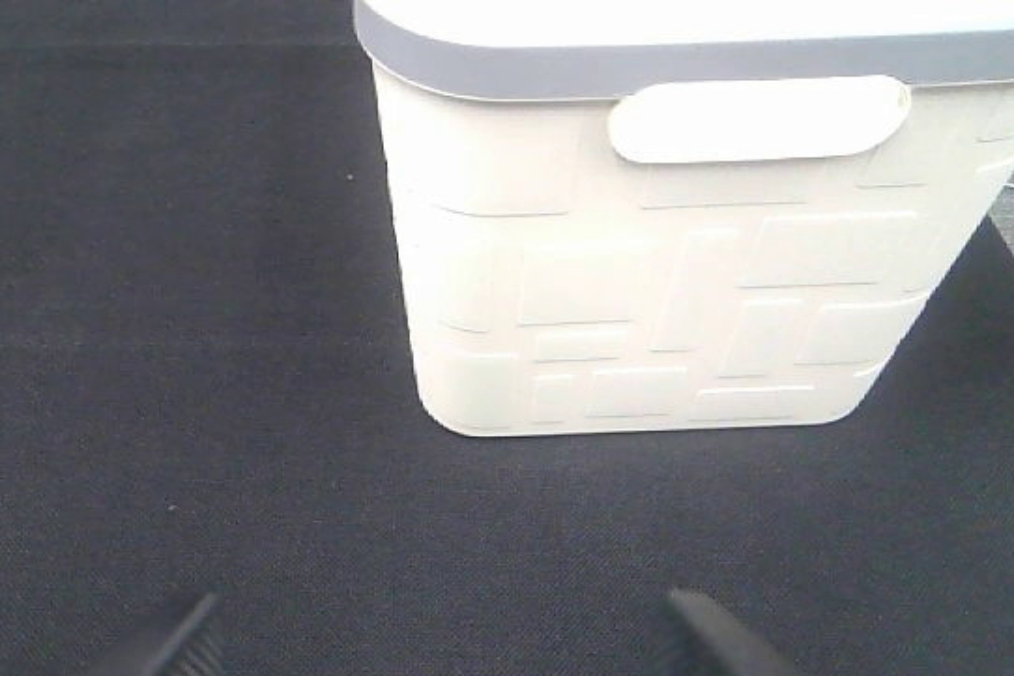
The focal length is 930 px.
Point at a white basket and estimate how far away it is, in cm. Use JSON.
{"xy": [678, 242], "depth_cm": 33.9}
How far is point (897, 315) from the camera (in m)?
0.378
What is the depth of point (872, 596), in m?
0.399
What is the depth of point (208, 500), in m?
0.427
